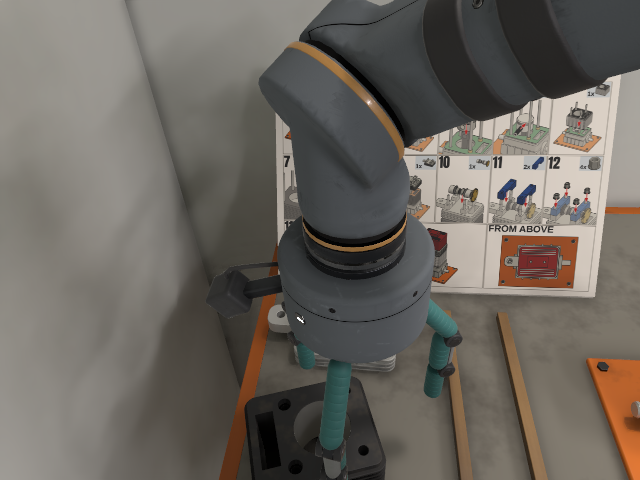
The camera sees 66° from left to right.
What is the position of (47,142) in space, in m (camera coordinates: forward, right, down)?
(0.502, -0.280, -0.100)

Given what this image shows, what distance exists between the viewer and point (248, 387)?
0.571 m

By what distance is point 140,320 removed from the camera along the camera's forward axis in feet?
2.339

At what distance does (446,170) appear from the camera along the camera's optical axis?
0.627 meters

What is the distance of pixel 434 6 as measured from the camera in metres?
0.170

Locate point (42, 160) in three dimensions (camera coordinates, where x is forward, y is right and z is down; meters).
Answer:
(0.495, -0.282, -0.081)

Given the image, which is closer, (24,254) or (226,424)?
(24,254)

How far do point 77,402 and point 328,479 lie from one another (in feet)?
1.167

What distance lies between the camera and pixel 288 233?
322 mm

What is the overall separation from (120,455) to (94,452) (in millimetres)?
71

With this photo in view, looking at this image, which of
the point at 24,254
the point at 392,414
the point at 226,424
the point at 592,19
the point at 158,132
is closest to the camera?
the point at 592,19

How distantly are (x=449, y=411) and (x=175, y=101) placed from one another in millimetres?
575

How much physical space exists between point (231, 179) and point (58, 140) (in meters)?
0.332

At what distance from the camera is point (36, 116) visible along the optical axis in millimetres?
485

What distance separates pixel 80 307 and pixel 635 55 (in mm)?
577

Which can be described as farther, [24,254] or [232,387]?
[232,387]

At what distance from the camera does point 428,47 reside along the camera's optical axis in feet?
0.562

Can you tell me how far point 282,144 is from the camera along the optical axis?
0.644 m

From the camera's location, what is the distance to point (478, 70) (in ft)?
0.544

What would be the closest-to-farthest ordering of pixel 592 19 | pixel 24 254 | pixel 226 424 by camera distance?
pixel 592 19 < pixel 24 254 < pixel 226 424

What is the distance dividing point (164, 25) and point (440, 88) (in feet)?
1.960

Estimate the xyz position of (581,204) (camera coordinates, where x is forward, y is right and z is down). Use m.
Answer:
(0.617, 0.331, -0.045)
